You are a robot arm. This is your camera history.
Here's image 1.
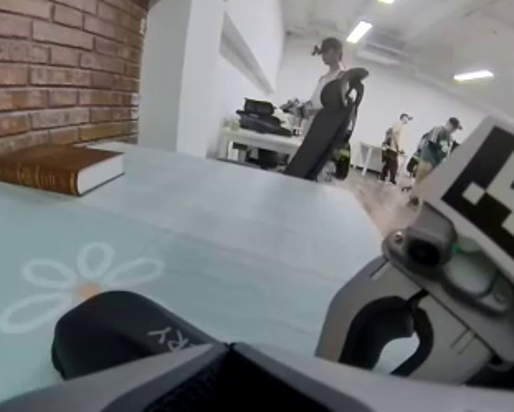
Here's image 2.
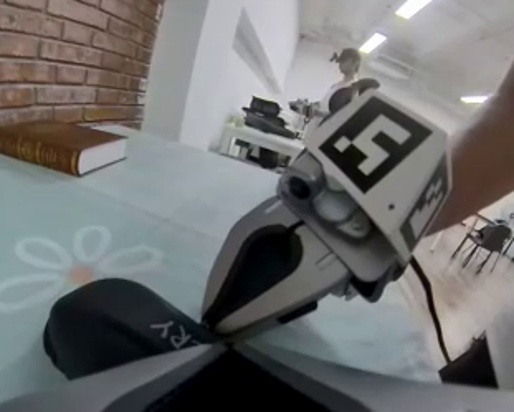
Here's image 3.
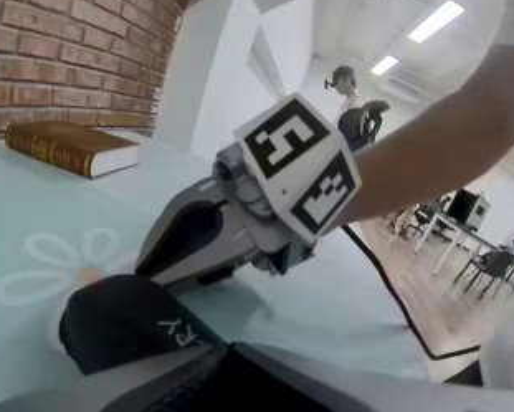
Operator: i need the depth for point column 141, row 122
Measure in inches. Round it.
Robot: 36 inches
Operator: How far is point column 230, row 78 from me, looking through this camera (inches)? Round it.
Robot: 45 inches
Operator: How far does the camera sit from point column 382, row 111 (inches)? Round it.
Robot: 35 inches
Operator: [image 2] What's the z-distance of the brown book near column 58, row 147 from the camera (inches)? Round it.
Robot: 12 inches
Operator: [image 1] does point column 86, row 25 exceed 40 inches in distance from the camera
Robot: nope
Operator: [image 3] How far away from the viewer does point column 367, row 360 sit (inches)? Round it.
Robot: 9 inches
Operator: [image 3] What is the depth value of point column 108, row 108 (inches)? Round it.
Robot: 28 inches
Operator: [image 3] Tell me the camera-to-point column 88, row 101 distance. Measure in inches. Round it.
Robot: 24 inches
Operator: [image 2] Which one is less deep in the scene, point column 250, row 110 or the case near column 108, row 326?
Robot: the case near column 108, row 326
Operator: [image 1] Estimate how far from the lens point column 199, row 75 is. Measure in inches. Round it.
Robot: 42 inches
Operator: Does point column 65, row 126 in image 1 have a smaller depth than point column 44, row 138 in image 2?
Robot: nope
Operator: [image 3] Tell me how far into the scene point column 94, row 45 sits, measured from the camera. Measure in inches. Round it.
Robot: 22 inches
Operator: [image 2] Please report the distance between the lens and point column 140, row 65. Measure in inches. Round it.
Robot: 33 inches
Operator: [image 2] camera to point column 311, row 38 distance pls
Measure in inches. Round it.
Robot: 185 inches
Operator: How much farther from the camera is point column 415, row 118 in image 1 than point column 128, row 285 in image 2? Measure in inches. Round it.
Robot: 193 inches
